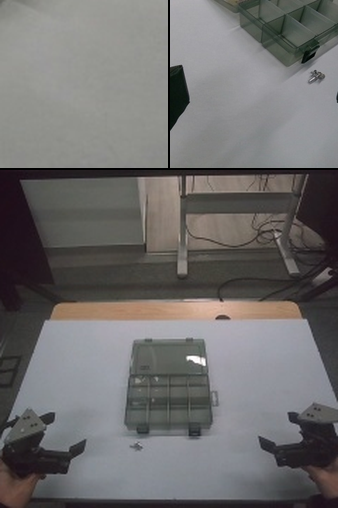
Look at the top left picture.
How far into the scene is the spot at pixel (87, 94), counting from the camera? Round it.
The distance between the lens and the spot at pixel (87, 94) is 0.20 m.

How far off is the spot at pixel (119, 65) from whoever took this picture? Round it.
As far as I can tell, the spot at pixel (119, 65) is 0.20 m from the camera.

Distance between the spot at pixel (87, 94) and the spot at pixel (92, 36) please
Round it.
distance from the spot at pixel (87, 94) to the spot at pixel (92, 36) is roughly 0.04 m

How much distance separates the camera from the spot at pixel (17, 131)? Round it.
The range from the camera to the spot at pixel (17, 131) is 0.19 m.

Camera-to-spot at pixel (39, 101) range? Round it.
In camera coordinates, the spot at pixel (39, 101) has a depth of 0.20 m.

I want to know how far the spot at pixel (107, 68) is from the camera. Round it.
From where the picture was taken, the spot at pixel (107, 68) is about 0.20 m away.

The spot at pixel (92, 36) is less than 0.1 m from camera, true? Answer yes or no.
No.

